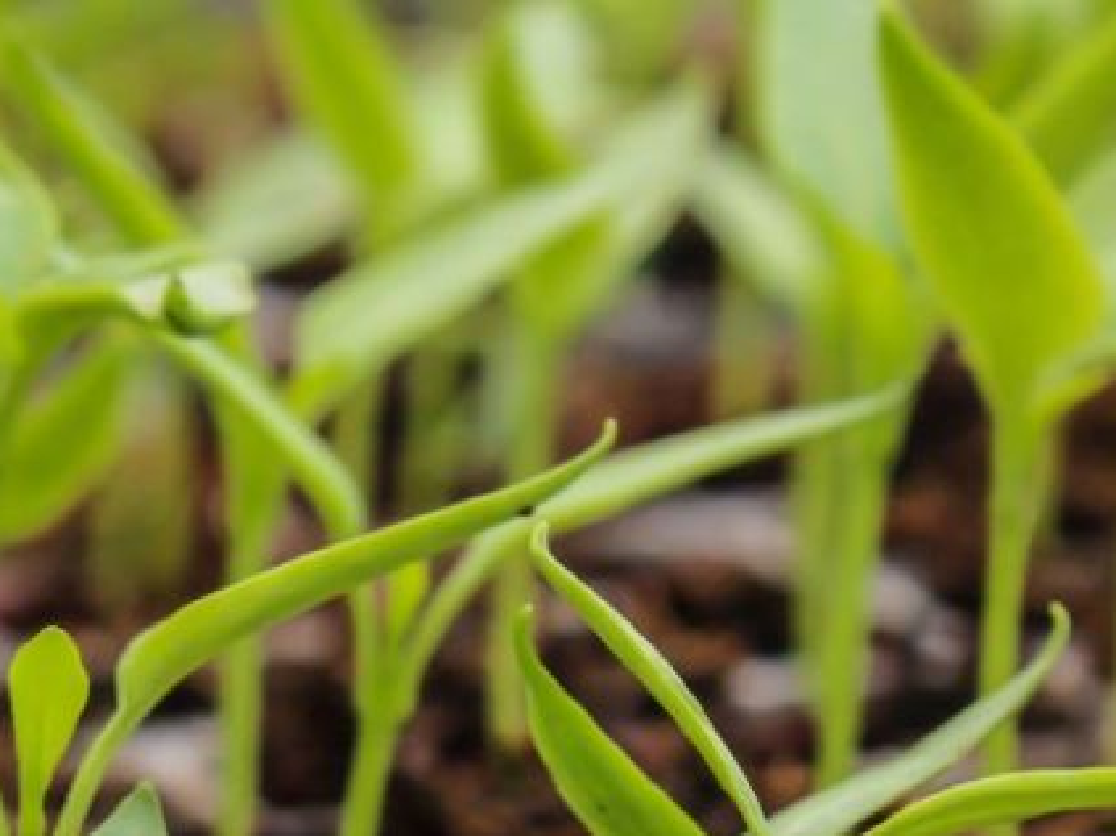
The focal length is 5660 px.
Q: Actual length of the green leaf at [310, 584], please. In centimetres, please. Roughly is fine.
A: ~3 centimeters
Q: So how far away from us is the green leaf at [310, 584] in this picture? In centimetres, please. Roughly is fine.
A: ~31 centimeters
